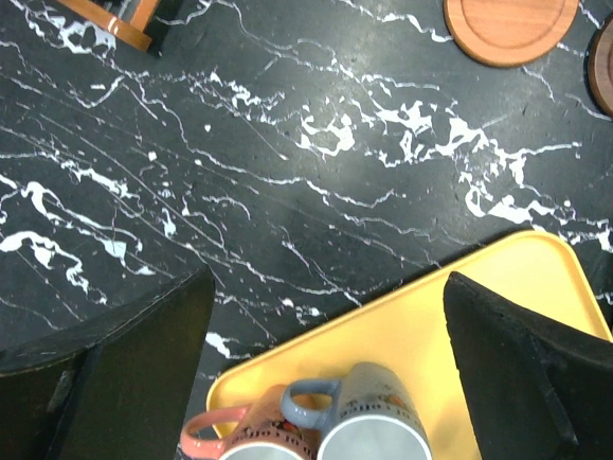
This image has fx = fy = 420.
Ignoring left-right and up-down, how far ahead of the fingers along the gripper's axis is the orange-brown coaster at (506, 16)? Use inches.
8.3
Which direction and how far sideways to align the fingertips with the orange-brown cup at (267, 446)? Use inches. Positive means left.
+1.4
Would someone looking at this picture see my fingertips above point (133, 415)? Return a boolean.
true
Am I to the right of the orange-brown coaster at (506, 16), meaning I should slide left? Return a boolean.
false
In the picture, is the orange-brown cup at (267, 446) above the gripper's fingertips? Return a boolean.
false
